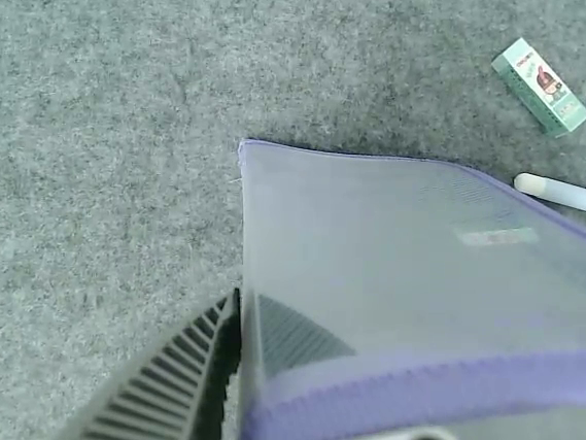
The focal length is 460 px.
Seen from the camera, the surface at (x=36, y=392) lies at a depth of two hundred fifty-eight millimetres.
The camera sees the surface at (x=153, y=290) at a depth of two hundred sixty-four millimetres.
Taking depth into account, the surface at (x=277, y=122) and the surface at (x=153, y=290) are one hundred twenty-one millimetres apart.
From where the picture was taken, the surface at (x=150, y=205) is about two hundred sixty-seven millimetres away.
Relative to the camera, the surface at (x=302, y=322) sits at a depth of one hundred thirteen millimetres.
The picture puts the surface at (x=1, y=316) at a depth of two hundred fifty-eight millimetres.
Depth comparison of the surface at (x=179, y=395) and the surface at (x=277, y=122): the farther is the surface at (x=277, y=122).
